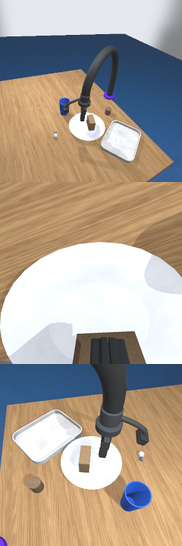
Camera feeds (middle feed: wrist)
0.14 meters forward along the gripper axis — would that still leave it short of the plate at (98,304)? No
